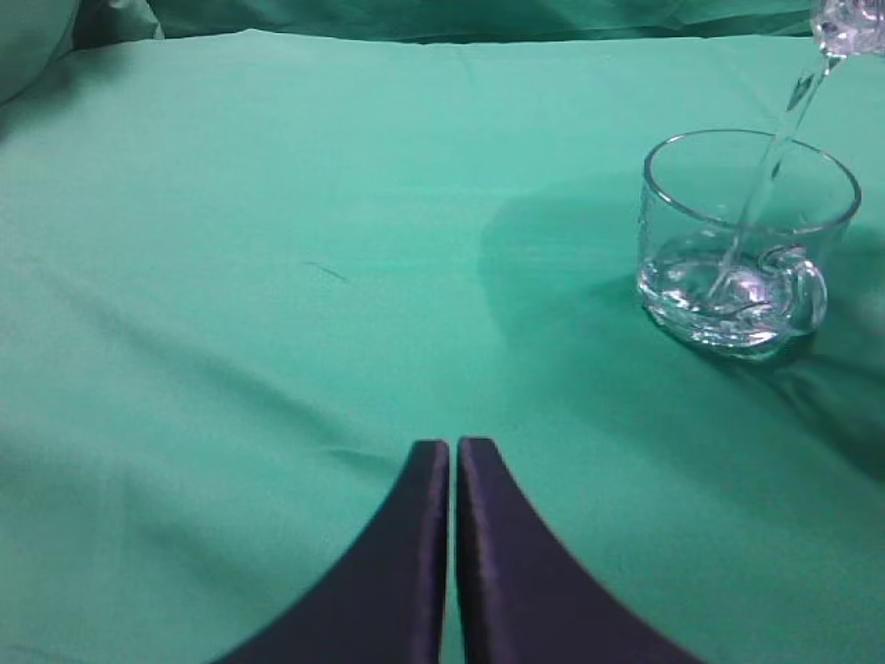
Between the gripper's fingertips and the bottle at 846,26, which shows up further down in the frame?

The gripper's fingertips.

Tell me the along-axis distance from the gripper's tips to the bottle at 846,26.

~6.3 in.

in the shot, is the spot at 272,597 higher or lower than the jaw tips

Lower.

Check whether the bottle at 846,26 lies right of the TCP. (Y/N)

Y.

